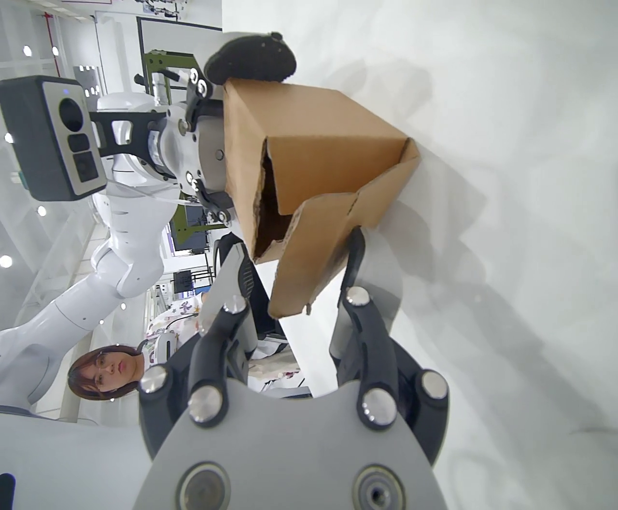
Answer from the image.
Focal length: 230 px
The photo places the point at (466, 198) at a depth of 0.101 m.
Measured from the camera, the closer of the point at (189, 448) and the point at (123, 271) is the point at (189, 448).
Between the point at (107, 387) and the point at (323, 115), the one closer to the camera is the point at (323, 115).
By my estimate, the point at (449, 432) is 0.124 m from the camera.
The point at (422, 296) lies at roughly 0.131 m from the camera.
